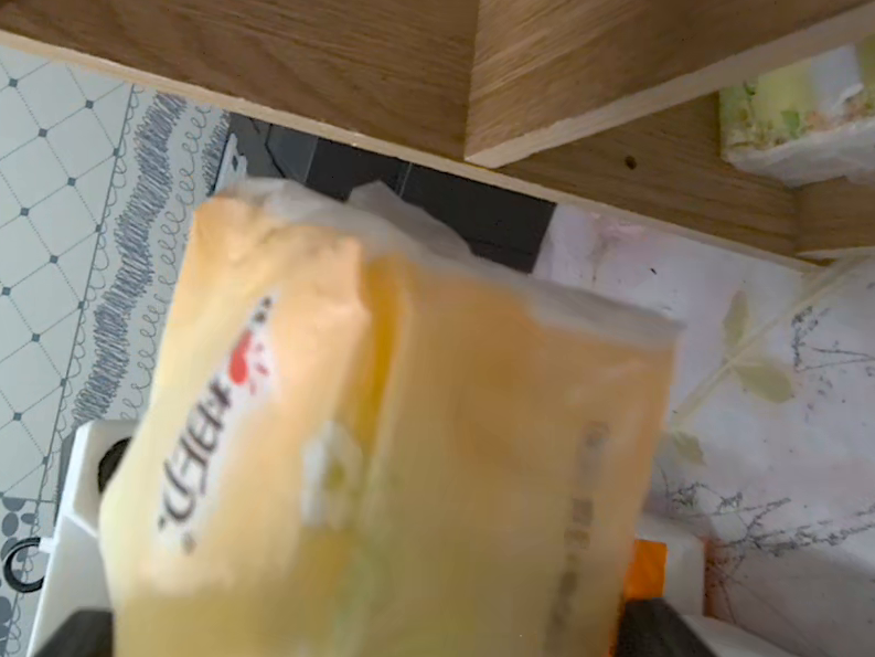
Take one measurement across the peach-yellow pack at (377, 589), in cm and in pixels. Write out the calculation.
Physical span ≈ 6.4 cm
Edges: (102, 512), (603, 653)
Apparent span = √((603 - 102)² + (653 - 512)²) = 520 px
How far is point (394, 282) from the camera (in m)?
0.08
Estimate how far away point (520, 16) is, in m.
0.22
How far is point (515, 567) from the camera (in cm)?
8.1
